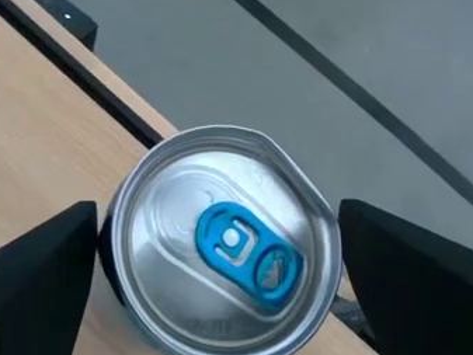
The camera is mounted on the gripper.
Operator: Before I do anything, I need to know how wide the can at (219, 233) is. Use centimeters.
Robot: Looks like 5.6 cm.
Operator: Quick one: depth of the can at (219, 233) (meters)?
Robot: Approximately 0.107 m.
